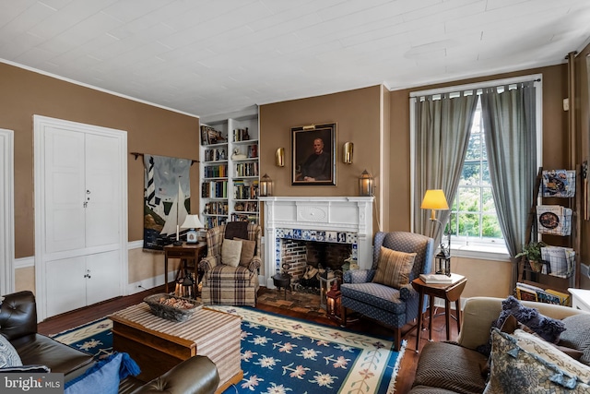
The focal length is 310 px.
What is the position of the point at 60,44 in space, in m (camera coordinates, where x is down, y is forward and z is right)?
(-1.40, 2.81, -2.16)

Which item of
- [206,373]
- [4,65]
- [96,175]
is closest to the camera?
[206,373]

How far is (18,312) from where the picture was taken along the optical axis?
216 cm

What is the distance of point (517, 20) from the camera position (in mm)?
2424

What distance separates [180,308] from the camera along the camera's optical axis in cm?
231

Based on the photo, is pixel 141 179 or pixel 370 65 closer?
pixel 370 65

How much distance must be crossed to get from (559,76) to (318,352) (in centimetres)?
369

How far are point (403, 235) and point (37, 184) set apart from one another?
416 cm

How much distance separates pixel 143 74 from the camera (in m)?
3.53

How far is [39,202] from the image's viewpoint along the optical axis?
11.2 feet

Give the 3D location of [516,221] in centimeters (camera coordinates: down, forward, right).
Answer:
(27, 332, 242)

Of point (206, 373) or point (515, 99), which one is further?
point (515, 99)

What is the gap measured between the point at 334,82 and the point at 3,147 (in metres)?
3.69

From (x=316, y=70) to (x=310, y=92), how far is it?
74 cm

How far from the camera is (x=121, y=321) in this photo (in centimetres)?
235

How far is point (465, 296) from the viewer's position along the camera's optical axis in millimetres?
3656

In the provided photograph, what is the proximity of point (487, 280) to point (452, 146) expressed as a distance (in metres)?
1.62

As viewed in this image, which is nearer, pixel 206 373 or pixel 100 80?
pixel 206 373

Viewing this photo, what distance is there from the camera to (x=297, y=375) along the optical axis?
242 centimetres

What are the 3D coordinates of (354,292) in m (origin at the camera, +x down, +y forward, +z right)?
(0.97, 3.11, 0.61)

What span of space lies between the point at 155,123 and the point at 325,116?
265 cm

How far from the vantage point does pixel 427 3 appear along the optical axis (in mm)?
2199

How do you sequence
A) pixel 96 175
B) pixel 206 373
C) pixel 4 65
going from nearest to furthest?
pixel 206 373
pixel 4 65
pixel 96 175
